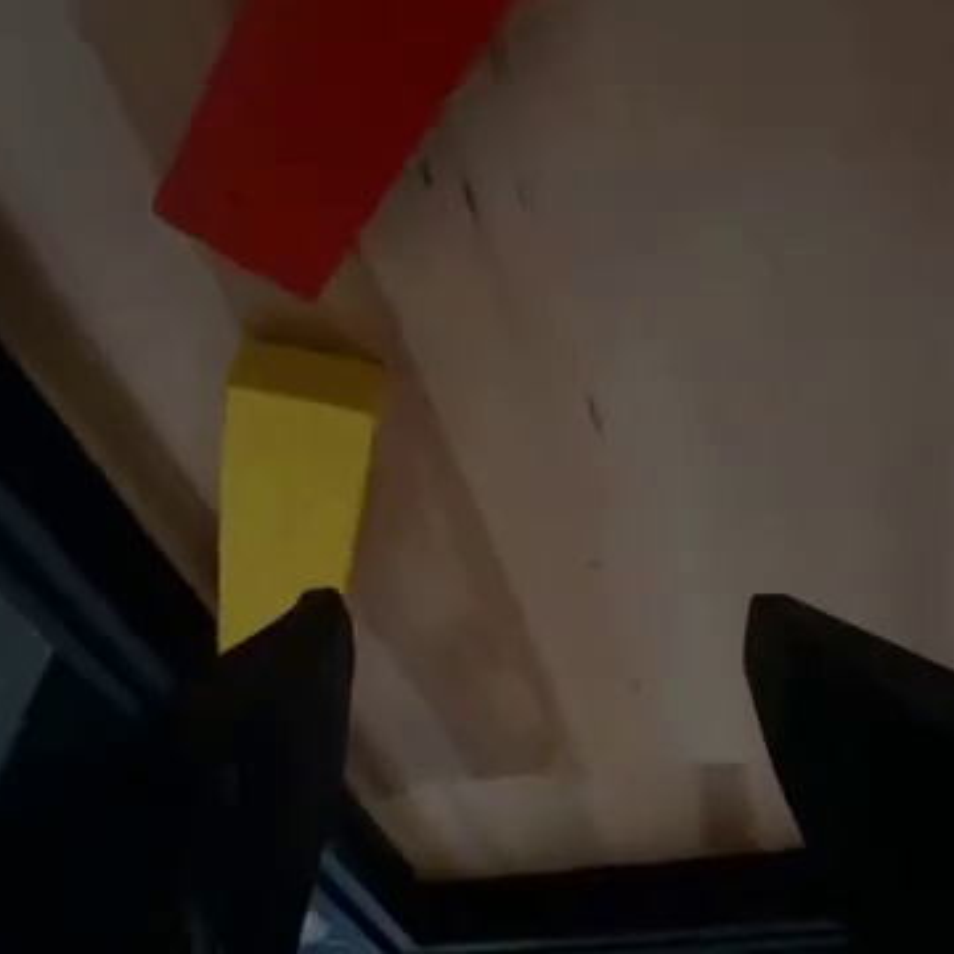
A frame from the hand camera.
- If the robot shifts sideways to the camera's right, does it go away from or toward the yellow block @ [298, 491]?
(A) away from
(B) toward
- A
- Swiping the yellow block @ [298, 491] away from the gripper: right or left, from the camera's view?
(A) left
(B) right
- A
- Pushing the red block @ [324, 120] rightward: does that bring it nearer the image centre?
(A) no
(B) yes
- B
